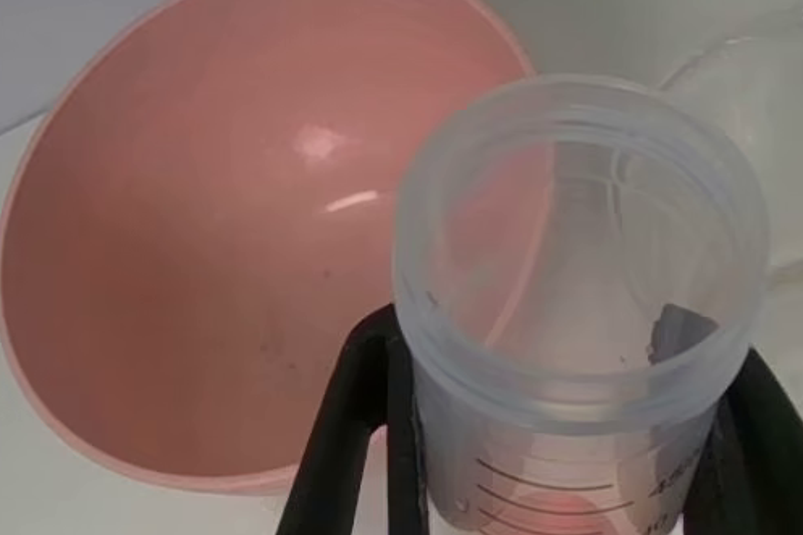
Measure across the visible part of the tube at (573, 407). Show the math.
Real size ≈ 2.9 cm
Edge pixels: (417, 407), (718, 407)
Apparent size = 718 − 417 = 301 px
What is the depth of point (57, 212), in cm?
28.9
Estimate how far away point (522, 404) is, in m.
0.095
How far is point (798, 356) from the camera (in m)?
0.281
